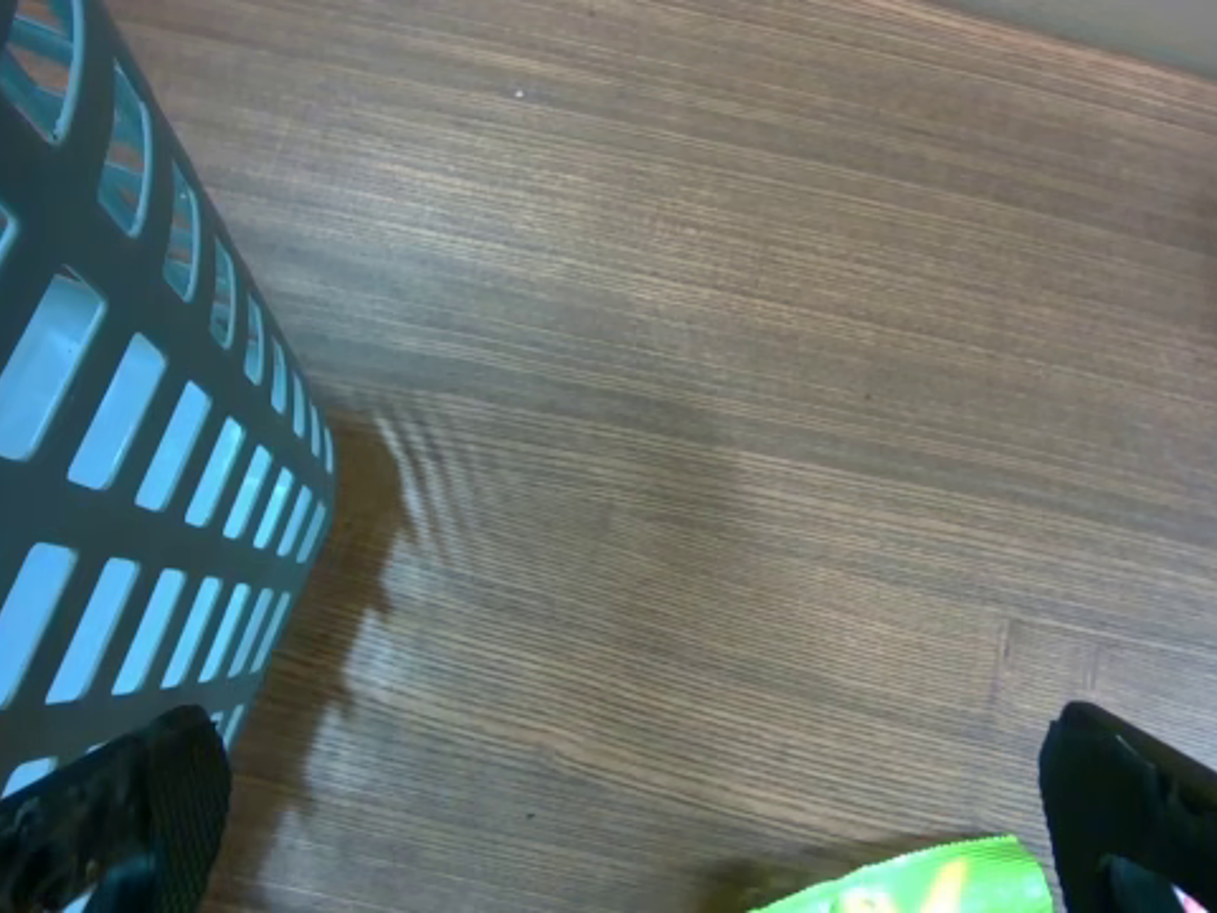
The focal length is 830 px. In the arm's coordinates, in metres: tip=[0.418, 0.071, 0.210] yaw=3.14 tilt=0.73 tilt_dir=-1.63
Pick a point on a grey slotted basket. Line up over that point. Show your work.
Grey slotted basket: at (82, 440)
Going straight down, the gripper lands at: (604, 707)
Offset right in the picture ≈ -0.088 m
Offset up in the picture ≈ 0.045 m
Picture right, in the arm's axes = (cos(yaw), sin(yaw)) = (cos(3.14), sin(3.14)) = (-1.000, 0.002)
Picture up, in the arm's axes = (-sin(yaw), cos(yaw)) = (-0.002, -1.000)
Move = offset right × picture right + offset up × picture up = -0.088 × (-1.000, 0.002) + 0.045 × (-0.002, -1.000) = (0.088, -0.045) m
Target = tip + move = (0.418, 0.071) + (0.088, -0.045) = (0.506, 0.026) m
Distance to move = √(0.088² + (-0.045)²) = 0.099 m
Already lined up (within 0.02 m)? 0.099 ≥ 0.02, so no
